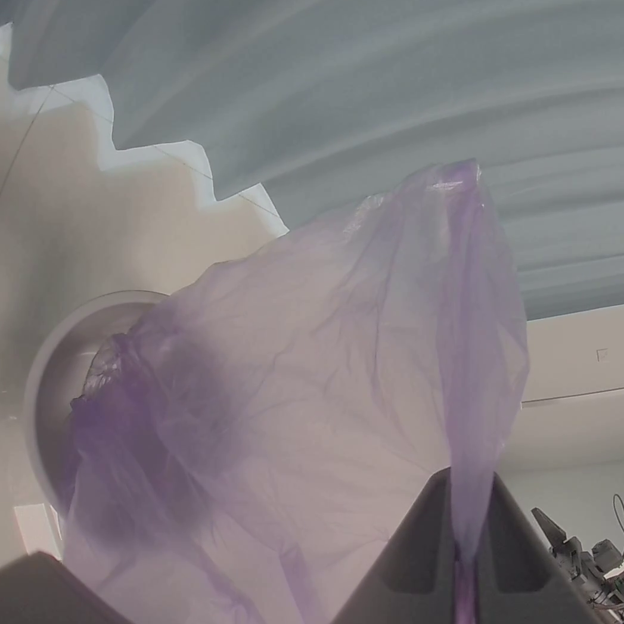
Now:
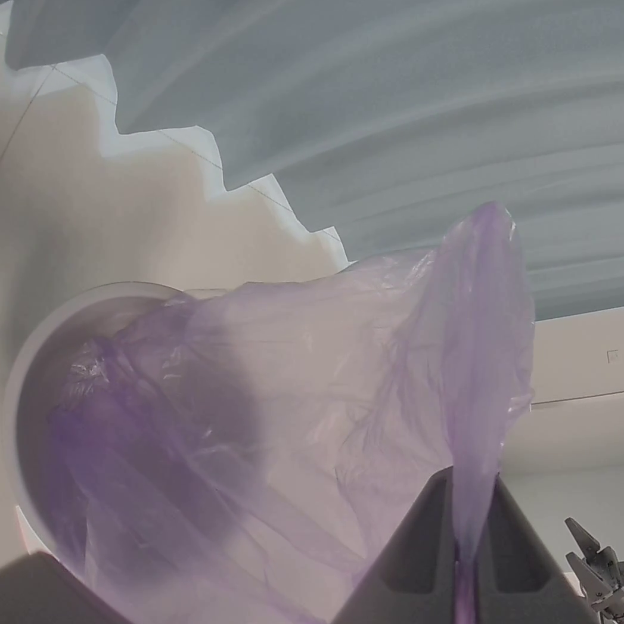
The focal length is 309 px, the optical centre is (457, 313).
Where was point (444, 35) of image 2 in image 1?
[410, 55]
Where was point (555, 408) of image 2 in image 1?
[546, 406]
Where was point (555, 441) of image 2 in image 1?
[545, 439]
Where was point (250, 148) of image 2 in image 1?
[240, 160]
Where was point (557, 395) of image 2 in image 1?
[547, 393]
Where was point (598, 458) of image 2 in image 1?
[588, 455]
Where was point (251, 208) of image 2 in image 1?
[241, 216]
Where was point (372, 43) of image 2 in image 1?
[345, 65]
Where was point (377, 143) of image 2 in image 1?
[356, 155]
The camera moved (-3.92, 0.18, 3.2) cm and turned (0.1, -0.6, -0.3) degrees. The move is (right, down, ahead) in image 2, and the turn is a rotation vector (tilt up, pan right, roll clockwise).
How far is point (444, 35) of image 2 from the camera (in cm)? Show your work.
Match in image 1: (410, 55)
Lens distortion: too large to triangulate
Depth ≈ 29.0 cm
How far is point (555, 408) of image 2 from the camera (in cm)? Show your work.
Match in image 1: (546, 406)
Lens distortion: small
Corrected for the turn = (546, 406) rotated by (-0.1, 0.6, 0.3) degrees = (549, 407)
Parallax in x = 549 - 555 = -6 px, too small to triangulate
Depth ≈ 204.7 cm
